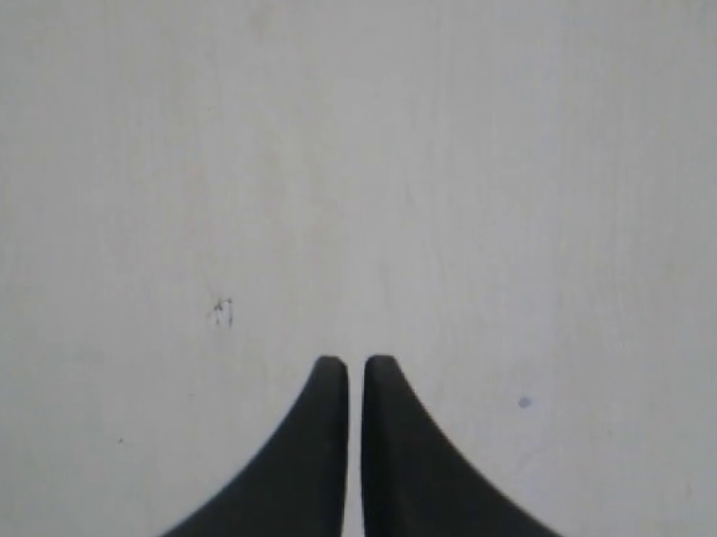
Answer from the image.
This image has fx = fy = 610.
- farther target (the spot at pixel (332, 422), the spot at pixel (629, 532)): spot at pixel (629, 532)
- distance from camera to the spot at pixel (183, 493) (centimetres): 26
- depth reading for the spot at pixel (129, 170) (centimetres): 24
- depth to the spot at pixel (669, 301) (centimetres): 23
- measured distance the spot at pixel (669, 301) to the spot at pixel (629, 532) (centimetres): 9
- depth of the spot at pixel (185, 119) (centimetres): 23
